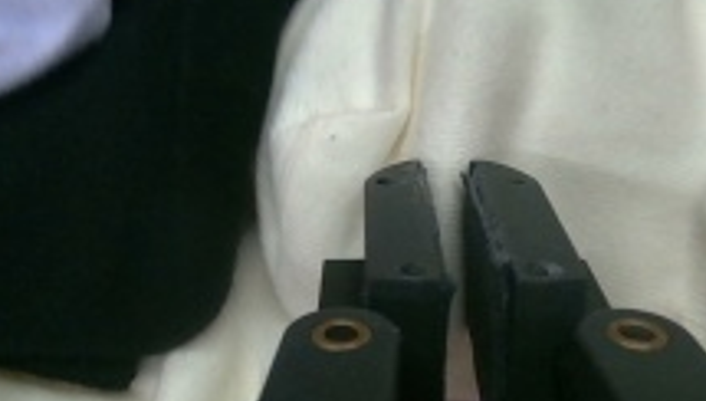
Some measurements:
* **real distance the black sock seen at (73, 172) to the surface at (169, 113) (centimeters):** 2.3
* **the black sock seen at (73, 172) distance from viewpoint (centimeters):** 14.8
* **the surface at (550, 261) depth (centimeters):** 7.4
